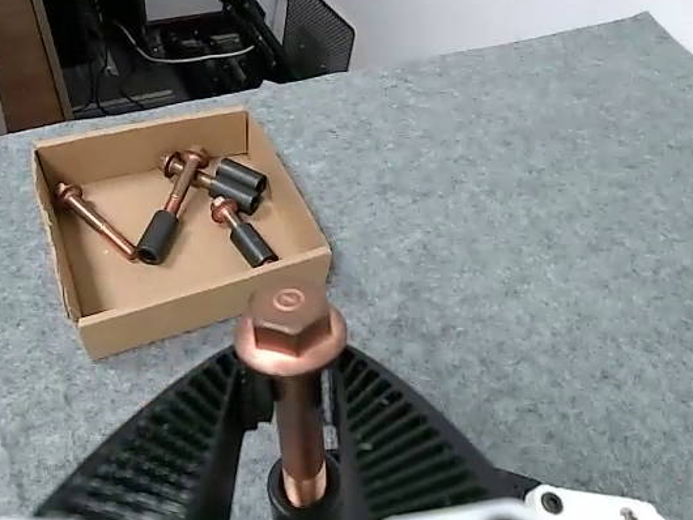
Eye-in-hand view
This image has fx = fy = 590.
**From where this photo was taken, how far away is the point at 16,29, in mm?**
The camera is 1110 millimeters from the point at 16,29.

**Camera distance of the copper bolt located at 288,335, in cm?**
I'd estimate 11.2 centimeters.

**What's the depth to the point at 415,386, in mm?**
367 millimeters from the camera.

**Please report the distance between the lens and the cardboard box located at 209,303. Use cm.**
Somewhere near 36.6 centimeters.

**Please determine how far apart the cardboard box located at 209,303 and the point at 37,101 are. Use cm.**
I'd say 108.7 centimeters.

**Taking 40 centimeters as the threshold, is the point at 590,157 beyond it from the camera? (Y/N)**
Y

